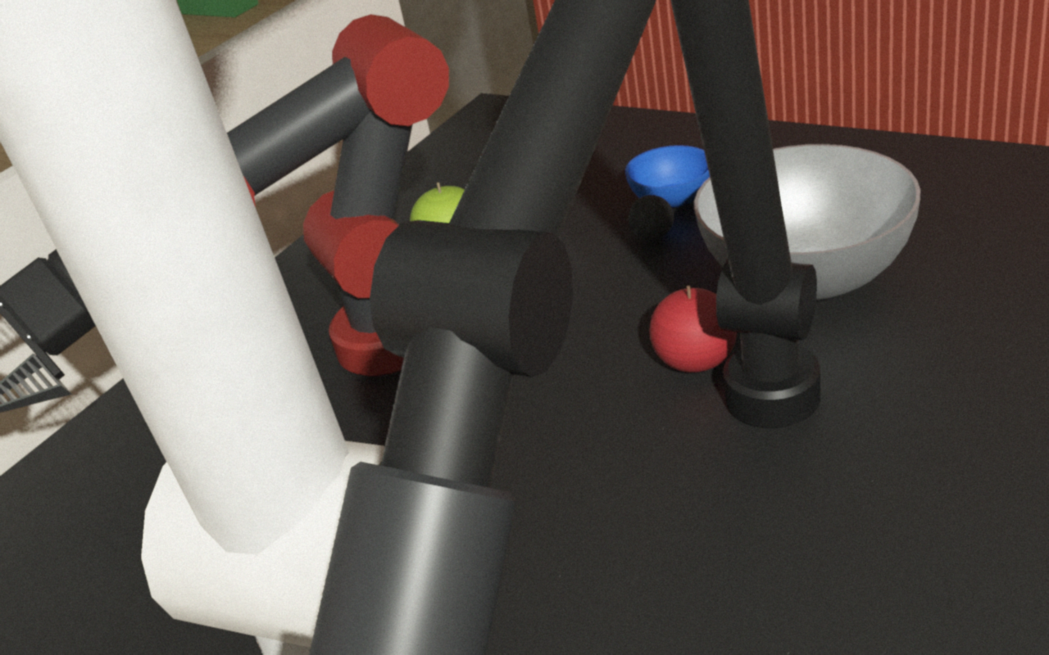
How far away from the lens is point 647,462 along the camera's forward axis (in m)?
0.853

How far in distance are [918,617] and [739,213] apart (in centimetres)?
27.2

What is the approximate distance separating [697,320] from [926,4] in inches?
24.12

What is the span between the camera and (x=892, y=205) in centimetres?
100.1

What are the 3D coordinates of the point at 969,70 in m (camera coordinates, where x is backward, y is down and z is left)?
(-1.298, -0.289, -0.500)

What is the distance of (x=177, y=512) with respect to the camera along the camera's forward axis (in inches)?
22.20

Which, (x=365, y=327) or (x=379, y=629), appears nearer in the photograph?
(x=379, y=629)

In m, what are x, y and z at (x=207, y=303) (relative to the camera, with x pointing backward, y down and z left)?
(-0.464, -0.010, 0.127)

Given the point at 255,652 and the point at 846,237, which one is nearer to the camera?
the point at 255,652

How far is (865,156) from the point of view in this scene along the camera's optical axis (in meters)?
1.019

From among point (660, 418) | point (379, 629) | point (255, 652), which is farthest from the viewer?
point (660, 418)

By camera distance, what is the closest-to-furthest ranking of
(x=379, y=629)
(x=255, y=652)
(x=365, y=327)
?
(x=379, y=629) < (x=255, y=652) < (x=365, y=327)

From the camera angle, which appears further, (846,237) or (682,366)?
(846,237)

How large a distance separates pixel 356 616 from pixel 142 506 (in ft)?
1.867

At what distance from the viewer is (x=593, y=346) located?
3.223ft

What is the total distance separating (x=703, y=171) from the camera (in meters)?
1.161

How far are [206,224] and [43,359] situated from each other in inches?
18.93

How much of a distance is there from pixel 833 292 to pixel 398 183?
14.41 inches

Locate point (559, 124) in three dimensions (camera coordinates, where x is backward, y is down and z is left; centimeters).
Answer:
(-45.8, -8.1, -1.4)

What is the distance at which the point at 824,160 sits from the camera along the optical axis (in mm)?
1044

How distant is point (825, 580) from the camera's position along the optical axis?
0.735 metres

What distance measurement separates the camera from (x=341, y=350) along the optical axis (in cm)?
99.6

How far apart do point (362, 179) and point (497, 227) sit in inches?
20.16
